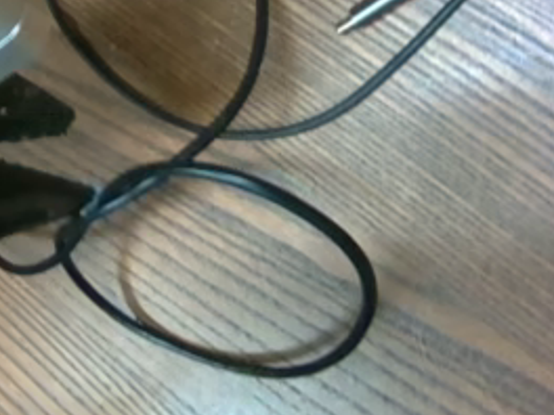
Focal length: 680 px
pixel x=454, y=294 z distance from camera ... 27.3 cm
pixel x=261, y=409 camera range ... 30.0 cm
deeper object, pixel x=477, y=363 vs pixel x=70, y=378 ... Pixel x=70, y=378
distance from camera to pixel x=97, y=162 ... 30.6 cm
